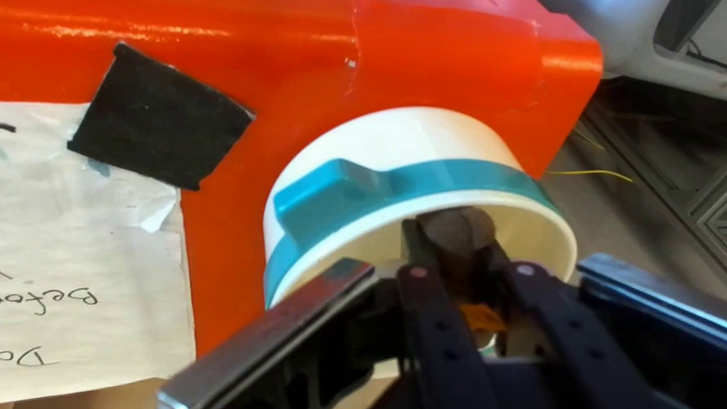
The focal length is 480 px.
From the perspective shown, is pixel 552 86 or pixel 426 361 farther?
pixel 552 86

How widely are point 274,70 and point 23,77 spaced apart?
0.077 meters

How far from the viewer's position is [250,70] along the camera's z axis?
16.5cm

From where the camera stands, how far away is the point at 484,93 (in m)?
0.192

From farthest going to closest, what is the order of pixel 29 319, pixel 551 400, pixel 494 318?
pixel 29 319
pixel 494 318
pixel 551 400

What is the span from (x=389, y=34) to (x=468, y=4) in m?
0.052

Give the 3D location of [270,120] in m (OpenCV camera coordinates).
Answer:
(-0.035, -0.032, 0.181)

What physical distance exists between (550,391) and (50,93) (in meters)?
0.167

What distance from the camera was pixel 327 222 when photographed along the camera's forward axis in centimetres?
15.6

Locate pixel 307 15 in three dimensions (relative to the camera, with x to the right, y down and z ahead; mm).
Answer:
(-19, -64, 163)

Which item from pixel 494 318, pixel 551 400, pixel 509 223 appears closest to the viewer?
pixel 551 400

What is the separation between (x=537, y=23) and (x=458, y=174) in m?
0.088

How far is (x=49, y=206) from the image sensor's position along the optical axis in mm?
188

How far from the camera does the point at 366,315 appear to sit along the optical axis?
0.117m

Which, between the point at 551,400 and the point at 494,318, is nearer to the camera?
the point at 551,400

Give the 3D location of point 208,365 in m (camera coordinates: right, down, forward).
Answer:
(-0.029, 0.030, 0.091)

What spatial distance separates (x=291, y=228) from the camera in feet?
0.531

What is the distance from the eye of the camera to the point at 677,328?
0.103 metres

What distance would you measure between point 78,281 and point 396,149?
0.534 feet

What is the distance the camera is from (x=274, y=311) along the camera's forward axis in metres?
0.107

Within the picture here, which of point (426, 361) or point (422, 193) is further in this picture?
point (422, 193)

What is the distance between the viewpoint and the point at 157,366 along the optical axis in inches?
11.53

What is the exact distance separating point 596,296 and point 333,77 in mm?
112
